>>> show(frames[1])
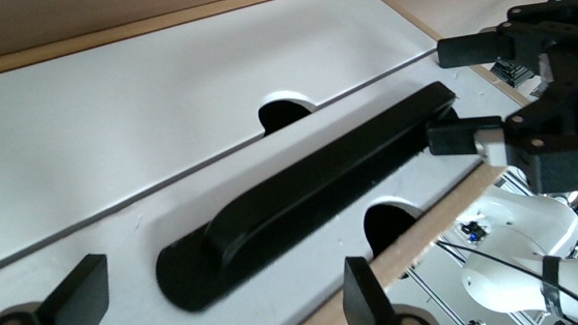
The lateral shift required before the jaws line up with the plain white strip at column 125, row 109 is 6.0 centimetres left.
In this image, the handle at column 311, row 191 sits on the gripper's right.
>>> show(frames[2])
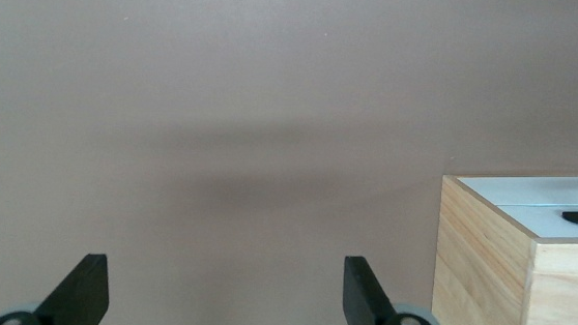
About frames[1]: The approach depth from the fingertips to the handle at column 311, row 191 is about 2.6 centimetres.
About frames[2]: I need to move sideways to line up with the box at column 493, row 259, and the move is 28.5 centimetres right.
